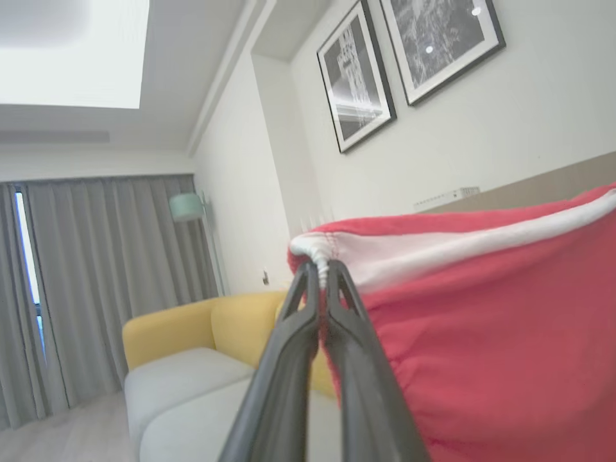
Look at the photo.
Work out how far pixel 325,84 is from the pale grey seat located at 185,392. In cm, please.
About 172 cm.

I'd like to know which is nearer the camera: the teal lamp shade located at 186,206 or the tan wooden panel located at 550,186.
The tan wooden panel is nearer the lens.

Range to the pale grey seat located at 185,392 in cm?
134 cm from the camera.

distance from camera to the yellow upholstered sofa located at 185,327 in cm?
About 242 cm.

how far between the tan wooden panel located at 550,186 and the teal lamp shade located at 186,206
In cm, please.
It's about 280 cm.

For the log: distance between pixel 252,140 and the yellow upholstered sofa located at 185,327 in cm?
Just about 150 cm.

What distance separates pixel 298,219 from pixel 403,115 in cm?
Around 83 cm, point to point.

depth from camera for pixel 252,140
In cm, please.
215 cm.

